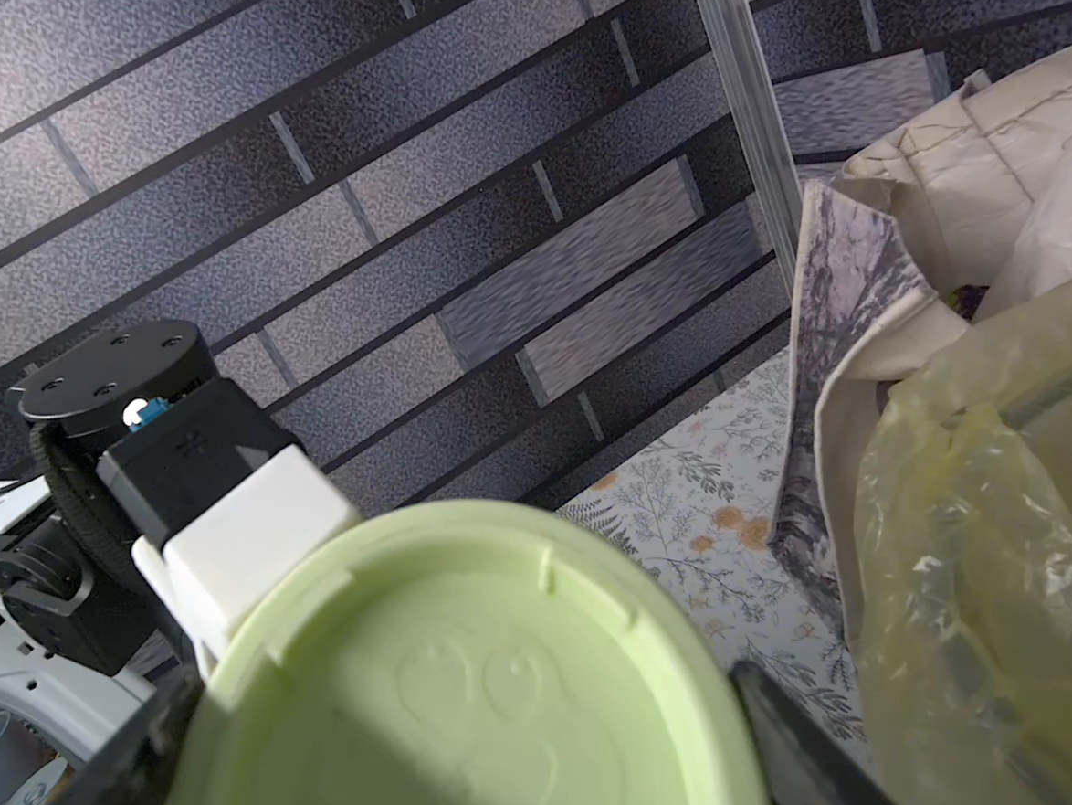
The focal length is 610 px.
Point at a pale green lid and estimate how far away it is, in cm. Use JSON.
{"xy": [464, 711], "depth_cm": 8.7}
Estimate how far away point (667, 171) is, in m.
0.76
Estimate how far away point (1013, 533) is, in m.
0.19
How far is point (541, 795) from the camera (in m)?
0.08
